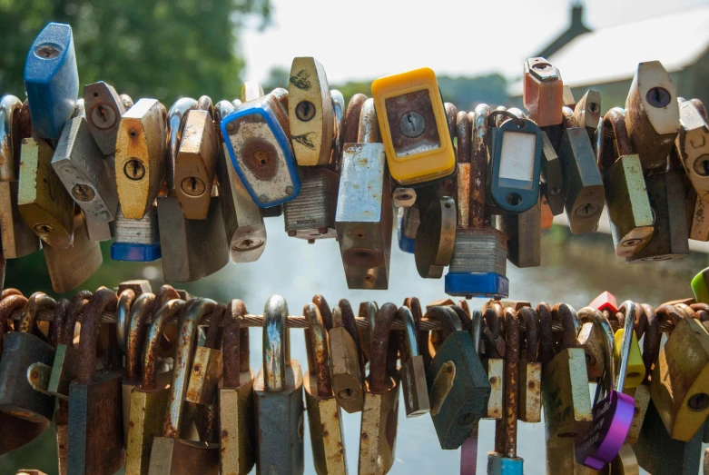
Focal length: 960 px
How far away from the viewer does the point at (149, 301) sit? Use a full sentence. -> The point at (149, 301) sits 39.2 centimetres from the camera.
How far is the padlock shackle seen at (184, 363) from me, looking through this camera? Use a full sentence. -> The camera sees the padlock shackle seen at (184, 363) at a depth of 36.8 centimetres.
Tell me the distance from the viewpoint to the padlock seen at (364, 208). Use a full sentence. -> The estimated depth of the padlock seen at (364, 208) from the camera is 32.0 centimetres.
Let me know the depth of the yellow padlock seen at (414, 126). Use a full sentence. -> The camera is separated from the yellow padlock seen at (414, 126) by 33.6 centimetres.
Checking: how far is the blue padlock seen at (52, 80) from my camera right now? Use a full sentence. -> In this image, the depth of the blue padlock seen at (52, 80) is roughly 34.0 centimetres.
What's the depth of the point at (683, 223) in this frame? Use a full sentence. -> From where the picture was taken, the point at (683, 223) is about 35.4 centimetres away.
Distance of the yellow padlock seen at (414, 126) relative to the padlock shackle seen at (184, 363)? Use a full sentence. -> As the crow flies, the padlock shackle seen at (184, 363) to the yellow padlock seen at (414, 126) is 12.7 centimetres.
